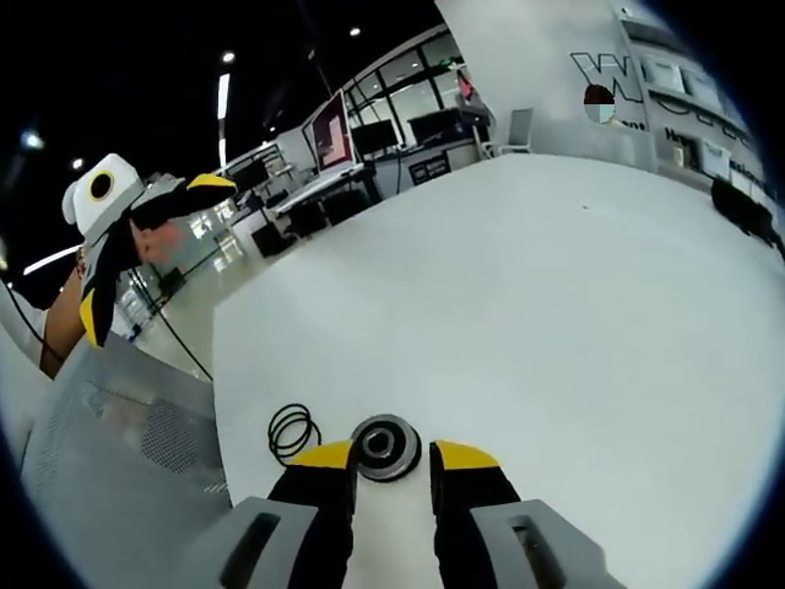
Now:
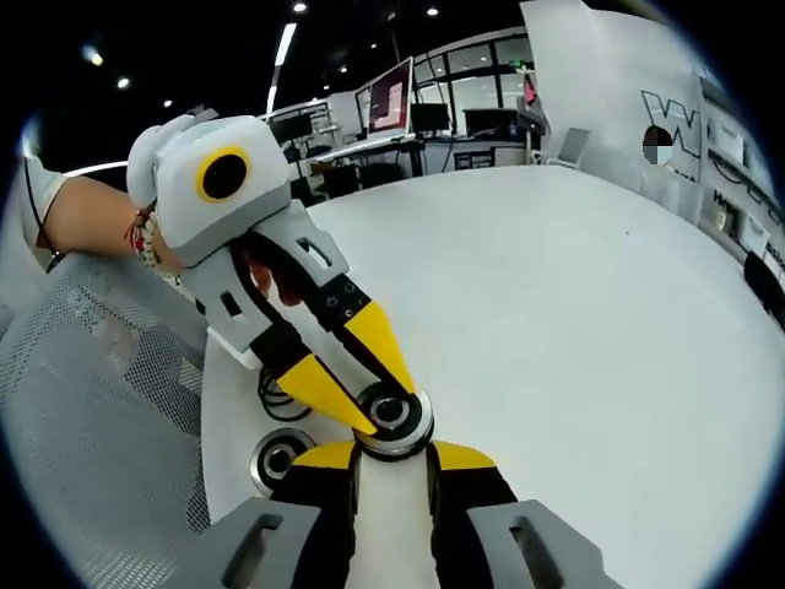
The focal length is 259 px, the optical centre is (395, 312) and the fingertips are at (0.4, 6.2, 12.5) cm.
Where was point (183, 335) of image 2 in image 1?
[191, 405]
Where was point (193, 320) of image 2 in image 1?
[197, 390]
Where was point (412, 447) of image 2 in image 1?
[405, 467]
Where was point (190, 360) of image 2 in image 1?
[202, 427]
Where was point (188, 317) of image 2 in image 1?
[191, 387]
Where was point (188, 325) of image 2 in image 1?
[193, 395]
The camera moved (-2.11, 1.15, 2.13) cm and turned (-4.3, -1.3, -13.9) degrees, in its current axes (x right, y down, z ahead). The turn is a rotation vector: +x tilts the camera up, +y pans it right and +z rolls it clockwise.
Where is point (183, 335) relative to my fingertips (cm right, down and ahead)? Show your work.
Match in image 1: (191, 405)
Lens distortion: too large to triangulate
Depth ≈ 20.8 cm
Right of the camera ≈ -22.6 cm
Down from the camera ≈ 2.4 cm
Offset = (right, down, depth) - fingertips = (-22.6, 2.4, 20.8) - (0.4, 6.2, 12.5) = (-23.0, -3.8, 8.3) cm
Between the fingers? no
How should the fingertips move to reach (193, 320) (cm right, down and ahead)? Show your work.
Match in image 1: (197, 390)
Lens distortion: too large to triangulate
Depth ≈ 23.2 cm
Right of the camera ≈ -23.3 cm
Down from the camera ≈ 0.9 cm
Offset = (right, down, depth) - fingertips = (-23.3, 0.9, 23.2) - (0.4, 6.2, 12.5) = (-23.7, -5.3, 10.7) cm
Between the fingers? no
